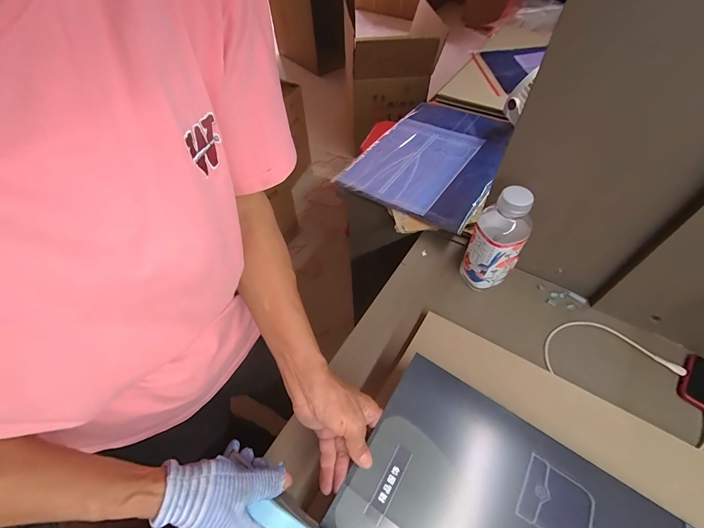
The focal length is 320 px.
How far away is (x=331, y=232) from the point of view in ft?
5.768

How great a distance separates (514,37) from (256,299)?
1.621 m

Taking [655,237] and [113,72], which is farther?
[655,237]

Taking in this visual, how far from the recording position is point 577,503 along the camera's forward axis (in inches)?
13.15

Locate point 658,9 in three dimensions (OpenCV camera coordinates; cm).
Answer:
(22.5, -18.7, 23.7)

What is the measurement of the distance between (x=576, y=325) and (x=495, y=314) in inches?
4.72

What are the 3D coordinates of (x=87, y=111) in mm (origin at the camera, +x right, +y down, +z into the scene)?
(-123, -71, 150)

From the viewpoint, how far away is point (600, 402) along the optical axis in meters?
0.406

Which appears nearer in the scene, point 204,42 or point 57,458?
point 204,42

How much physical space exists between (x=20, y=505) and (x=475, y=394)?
42.2cm

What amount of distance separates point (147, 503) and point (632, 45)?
56.9 centimetres

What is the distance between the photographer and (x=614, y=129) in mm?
372

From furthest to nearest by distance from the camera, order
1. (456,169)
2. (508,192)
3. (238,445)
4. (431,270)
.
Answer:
(456,169)
(431,270)
(508,192)
(238,445)

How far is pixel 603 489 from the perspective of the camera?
34.2 cm

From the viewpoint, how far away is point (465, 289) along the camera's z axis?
553 mm

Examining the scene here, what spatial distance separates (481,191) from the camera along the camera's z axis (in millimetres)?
634

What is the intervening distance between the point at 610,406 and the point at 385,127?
5.588ft

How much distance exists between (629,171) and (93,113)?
50.3 cm

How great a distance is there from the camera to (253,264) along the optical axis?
13.49 inches

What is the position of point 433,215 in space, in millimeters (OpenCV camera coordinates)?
(153, -91, 605)

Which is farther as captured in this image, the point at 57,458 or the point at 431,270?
the point at 431,270

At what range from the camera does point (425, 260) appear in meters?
0.592

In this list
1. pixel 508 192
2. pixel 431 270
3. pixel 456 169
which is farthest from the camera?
pixel 456 169
